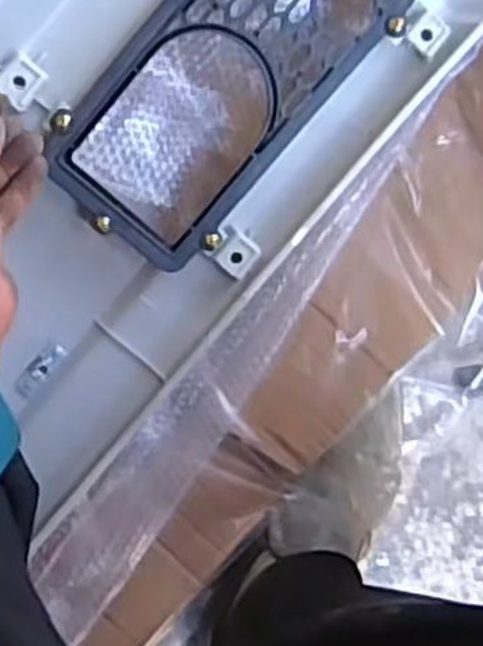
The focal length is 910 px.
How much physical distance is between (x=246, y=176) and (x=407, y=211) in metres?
0.139

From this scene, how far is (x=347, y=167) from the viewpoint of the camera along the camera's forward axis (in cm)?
61.3

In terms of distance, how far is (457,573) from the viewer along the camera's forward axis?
0.758 meters

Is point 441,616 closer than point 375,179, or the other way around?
point 441,616

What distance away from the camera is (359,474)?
2.241 feet

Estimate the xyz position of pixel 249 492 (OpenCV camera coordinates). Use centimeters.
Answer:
(0.5, 12.0, 65.9)

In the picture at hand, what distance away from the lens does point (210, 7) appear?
56.2cm

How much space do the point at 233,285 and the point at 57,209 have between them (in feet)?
0.431

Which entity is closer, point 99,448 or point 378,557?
point 99,448

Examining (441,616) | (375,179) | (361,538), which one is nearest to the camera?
(441,616)

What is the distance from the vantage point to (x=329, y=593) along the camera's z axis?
665 millimetres

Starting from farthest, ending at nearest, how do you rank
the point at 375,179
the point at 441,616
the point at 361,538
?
the point at 361,538, the point at 375,179, the point at 441,616

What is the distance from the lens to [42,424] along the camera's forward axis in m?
0.640

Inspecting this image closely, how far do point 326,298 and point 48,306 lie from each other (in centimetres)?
19.5

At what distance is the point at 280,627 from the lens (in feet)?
1.922

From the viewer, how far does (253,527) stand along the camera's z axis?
0.660m

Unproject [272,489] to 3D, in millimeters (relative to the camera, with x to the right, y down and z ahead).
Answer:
(22, 118, 659)

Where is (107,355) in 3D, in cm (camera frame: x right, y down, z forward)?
(-9.4, 2.2, 63.4)

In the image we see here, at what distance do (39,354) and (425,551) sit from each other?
1.153 feet

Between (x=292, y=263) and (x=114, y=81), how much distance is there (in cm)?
17.7

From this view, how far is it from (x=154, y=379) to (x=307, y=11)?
0.266m

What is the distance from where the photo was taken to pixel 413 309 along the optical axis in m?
0.647
